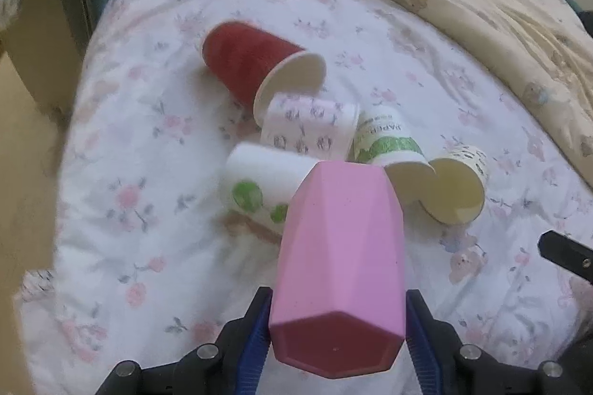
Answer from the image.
### The pink hexagonal cup at pixel (337, 314): how wide, in centimeters?
5.1 cm

### What's nearer the camera in this picture, the red cup at pixel (258, 65) or the pink hexagonal cup at pixel (337, 314)?
the pink hexagonal cup

